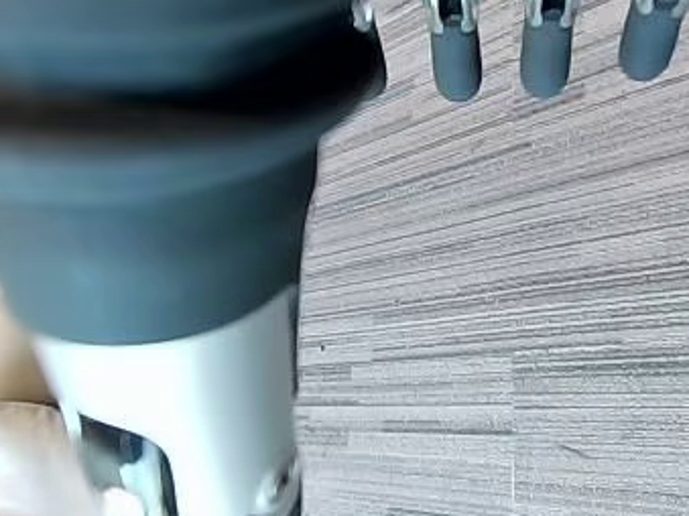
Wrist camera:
how far away is point column 559, row 244 from the camera in this shot
I need it in millimetres.
Answer:
770 mm.
In this picture, how far from the camera is point column 555, row 183? I need it in millimetres.
Answer:
787 mm.
Looking at this photo, what's the depth of point column 466, row 110? I need it in millimetres.
Answer:
928 mm.
please estimate depth for point column 533, row 293
I need it in millimetres.
Answer:
785 mm.
point column 677, row 66 or point column 456, row 110 nearer to camera
Answer:
Point column 677, row 66.
What is the depth value of point column 92, row 376? I need it in millimetres.
Answer:
69 mm.
What is the direct line distance between point column 533, row 293 and point column 456, row 110? I need it in millimetres.
Answer:
319 mm.
